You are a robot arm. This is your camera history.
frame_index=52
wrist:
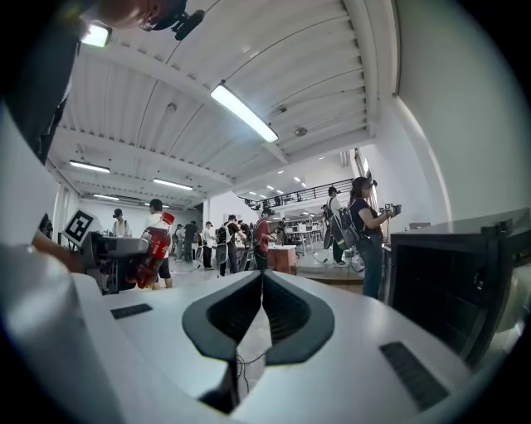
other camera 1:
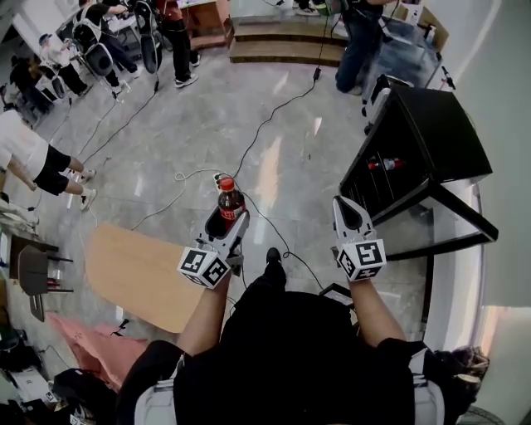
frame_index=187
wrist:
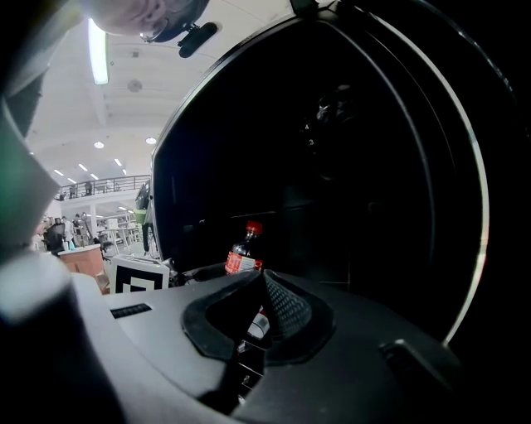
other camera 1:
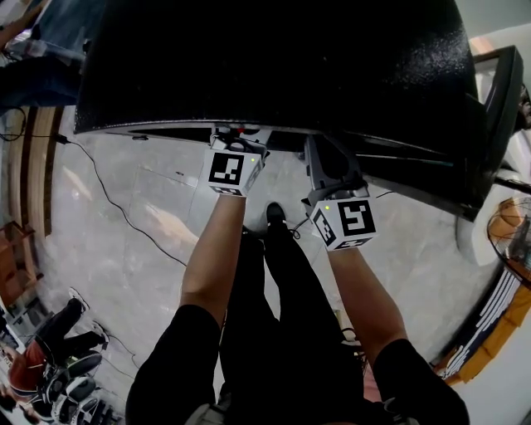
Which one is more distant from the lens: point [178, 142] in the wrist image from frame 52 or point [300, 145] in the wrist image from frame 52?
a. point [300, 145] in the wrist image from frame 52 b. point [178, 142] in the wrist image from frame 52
a
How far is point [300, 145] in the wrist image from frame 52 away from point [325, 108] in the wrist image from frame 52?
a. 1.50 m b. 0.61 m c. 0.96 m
c
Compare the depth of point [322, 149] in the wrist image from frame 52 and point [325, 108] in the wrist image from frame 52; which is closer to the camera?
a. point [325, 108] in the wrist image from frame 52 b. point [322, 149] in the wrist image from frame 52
a
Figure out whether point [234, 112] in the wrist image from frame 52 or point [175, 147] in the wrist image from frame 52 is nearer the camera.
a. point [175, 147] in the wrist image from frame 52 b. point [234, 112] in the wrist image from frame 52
b
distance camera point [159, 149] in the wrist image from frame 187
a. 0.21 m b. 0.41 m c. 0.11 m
a
